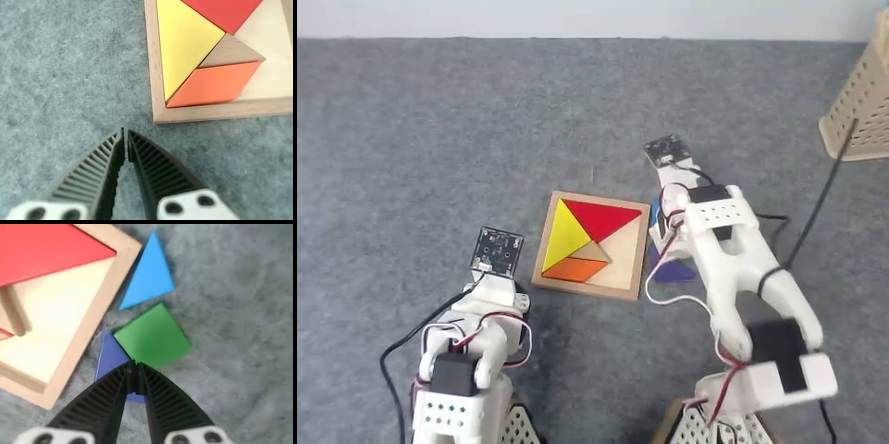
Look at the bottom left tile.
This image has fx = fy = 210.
The photo places the green wooden square at (152, 337) at a depth of 0.124 metres.
Of the spot at (233, 433) and the square wooden tray at (91, 329), the shallower in depth is the square wooden tray at (91, 329).
The distance of the green wooden square at (152, 337) from the grey carpet-like table cover at (238, 315) is about 0.052 metres.
Measured in 3D, the distance from the square wooden tray at (91, 329) to the light blue wooden triangle at (148, 276) is 0.046 metres.
